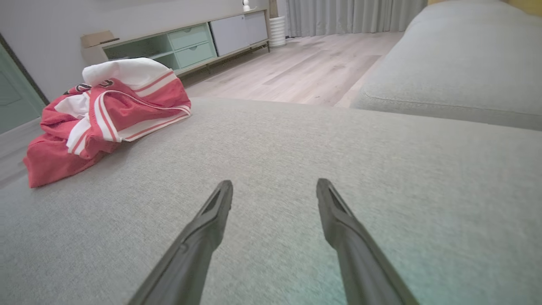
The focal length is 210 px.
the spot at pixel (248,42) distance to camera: 8.1 feet
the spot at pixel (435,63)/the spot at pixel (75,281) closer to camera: the spot at pixel (75,281)
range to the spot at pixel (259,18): 8.2 feet
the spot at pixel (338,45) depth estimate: 8.2 feet
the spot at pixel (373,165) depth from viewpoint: 0.6 feet
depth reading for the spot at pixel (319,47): 8.4 feet
